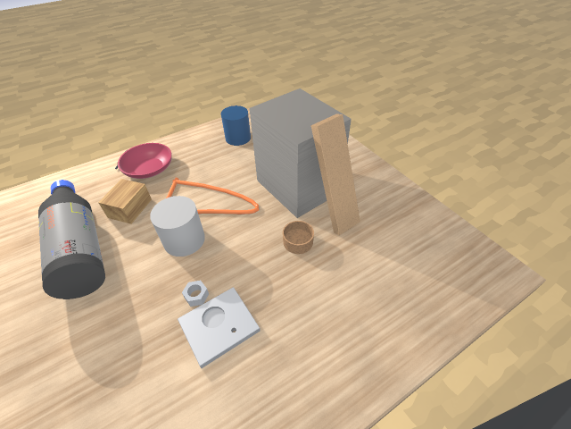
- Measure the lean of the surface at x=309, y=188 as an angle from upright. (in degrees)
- 0°.
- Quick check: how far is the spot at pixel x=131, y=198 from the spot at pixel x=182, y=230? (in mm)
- 120 mm.
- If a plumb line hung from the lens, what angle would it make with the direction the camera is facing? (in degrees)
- 43°.
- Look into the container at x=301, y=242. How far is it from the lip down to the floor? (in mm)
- 15 mm.
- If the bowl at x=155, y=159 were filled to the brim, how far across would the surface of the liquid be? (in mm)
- 83 mm.
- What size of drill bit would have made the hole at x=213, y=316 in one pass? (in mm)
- 26 mm.
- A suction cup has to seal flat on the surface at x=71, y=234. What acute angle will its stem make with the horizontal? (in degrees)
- 65°.
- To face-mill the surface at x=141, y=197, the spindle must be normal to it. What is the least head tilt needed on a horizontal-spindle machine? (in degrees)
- 0°.
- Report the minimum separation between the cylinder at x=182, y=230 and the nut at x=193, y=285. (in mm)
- 51 mm.
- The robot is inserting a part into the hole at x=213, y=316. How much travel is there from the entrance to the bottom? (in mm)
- 5 mm.
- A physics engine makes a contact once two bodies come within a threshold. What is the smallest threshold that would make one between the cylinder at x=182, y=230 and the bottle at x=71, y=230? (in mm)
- 71 mm.
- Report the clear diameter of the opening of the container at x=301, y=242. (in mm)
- 39 mm.
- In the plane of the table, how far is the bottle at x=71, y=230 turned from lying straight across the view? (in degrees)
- 61°.
